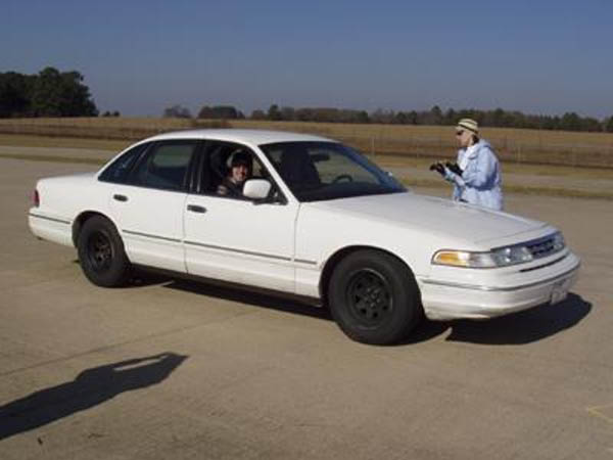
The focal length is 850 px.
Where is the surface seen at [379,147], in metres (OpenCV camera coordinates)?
(4.80, -5.41, 55.66)

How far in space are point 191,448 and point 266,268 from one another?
2.48m

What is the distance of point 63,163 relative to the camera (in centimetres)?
2911

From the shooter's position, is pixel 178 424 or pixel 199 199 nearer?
pixel 178 424

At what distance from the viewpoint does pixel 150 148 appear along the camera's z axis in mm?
7738

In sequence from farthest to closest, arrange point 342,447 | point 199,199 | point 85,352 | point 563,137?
point 563,137 > point 199,199 > point 85,352 > point 342,447

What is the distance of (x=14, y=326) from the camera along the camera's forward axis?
21.5ft

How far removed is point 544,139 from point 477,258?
2793 inches

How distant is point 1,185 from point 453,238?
49.6 feet

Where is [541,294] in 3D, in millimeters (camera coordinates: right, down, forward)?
(1665, 459, 5988)

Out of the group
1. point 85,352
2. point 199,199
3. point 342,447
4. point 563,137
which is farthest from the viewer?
point 563,137

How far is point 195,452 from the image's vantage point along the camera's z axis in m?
4.22

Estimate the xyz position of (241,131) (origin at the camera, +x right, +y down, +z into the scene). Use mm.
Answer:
(-582, -885, 7602)

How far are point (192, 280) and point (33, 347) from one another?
6.27 feet

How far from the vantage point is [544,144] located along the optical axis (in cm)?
6006

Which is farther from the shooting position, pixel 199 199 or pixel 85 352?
pixel 199 199

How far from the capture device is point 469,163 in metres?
8.05

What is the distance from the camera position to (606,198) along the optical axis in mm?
19719

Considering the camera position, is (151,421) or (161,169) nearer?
(151,421)

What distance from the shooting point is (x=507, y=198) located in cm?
1852

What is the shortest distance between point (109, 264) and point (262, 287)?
72.4 inches

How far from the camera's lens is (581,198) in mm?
19469

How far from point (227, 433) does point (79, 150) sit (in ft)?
129
